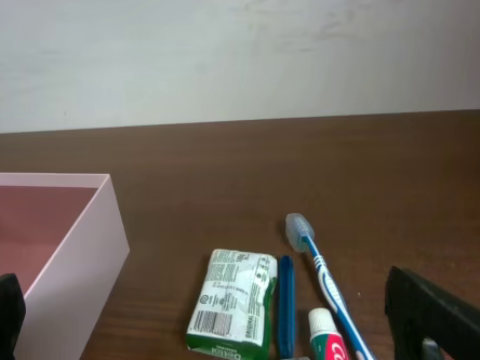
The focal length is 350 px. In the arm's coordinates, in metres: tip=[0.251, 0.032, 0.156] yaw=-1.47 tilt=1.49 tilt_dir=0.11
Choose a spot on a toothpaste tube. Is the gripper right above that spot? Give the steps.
Toothpaste tube: pixel (327, 338)
Spot straight below the gripper: below the image
Offset right in the image ≈ 0.074 m
Offset up in the image ≈ 0.079 m
Image right, in the arm's axes = (cos(yaw), sin(yaw)) = (cos(-1.47), sin(-1.47)) = (0.101, -0.995)
Image up, in the arm's axes = (-sin(yaw), cos(yaw)) = (0.995, 0.101)
Move = offset right × image right + offset up × image up = 0.074 × (0.101, -0.995) + 0.079 × (0.995, 0.101) = (0.086, -0.066) m
Target = tip + move = (0.251, 0.032) + (0.086, -0.066) = (0.337, -0.034) m
Distance to move = √(0.086² + (-0.066)²) = 0.108 m
Lined up (within 0.02 m)? 0.108 ≥ 0.02, so no
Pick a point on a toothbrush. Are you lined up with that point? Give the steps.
Toothbrush: pixel (297, 229)
Spot straight below the gripper: below the image
Offset right in the image ≈ 0.084 m
Offset up in the image ≈ 0.192 m
Image right, in the arm's axes = (cos(yaw), sin(yaw)) = (cos(-1.47), sin(-1.47)) = (0.101, -0.995)
Image up, in the arm's axes = (-sin(yaw), cos(yaw)) = (0.995, 0.101)
Move = offset right × image right + offset up × image up = 0.084 × (0.101, -0.995) + 0.192 × (0.995, 0.101) = (0.200, -0.064) m
Target = tip + move = (0.251, 0.032) + (0.200, -0.064) = (0.451, -0.032) m
Distance to move = √(0.200² + (-0.064)²) = 0.210 m
Lined up (within 0.02 m)? 0.210 ≥ 0.02, so no
